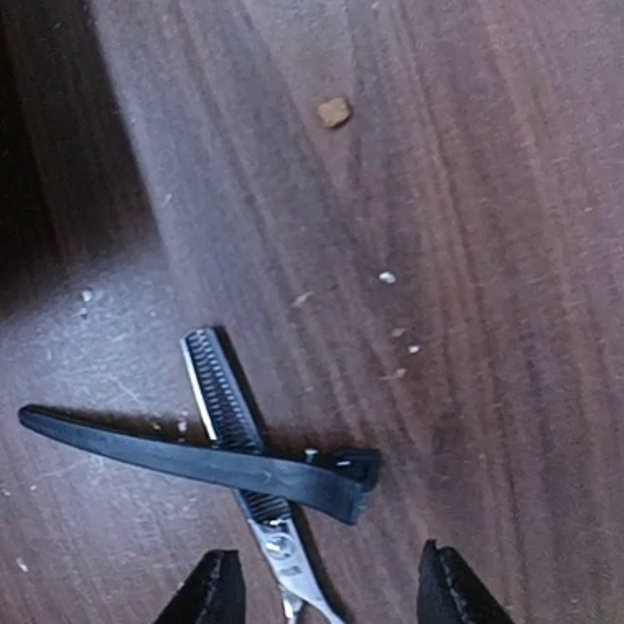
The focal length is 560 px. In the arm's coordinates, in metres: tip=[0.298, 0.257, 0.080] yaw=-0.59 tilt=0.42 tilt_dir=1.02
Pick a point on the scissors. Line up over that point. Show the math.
Scissors: at (226, 412)
Where the gripper would land: (333, 483)
Offset right in the picture ~ -0.030 m
Offset up in the picture ~ 0.016 m
Picture right, in the arm's axes = (cos(yaw), sin(yaw)) = (cos(-0.59), sin(-0.59)) = (0.831, -0.556)
Picture up, in the arm's axes = (-sin(yaw), cos(yaw)) = (0.556, 0.831)
Move = offset right * picture right + offset up * picture up = -0.030 * (0.831, -0.556) + 0.016 * (0.556, 0.831) = (-0.016, 0.030) m
Target = tip + move = (0.298, 0.257) + (-0.016, 0.030) = (0.282, 0.287) m
Length of the move = sqrt((-0.016)**2 + 0.030**2) = 0.034 m
Lined up already (within 0.02 m)? 0.034 >= 0.02, so no
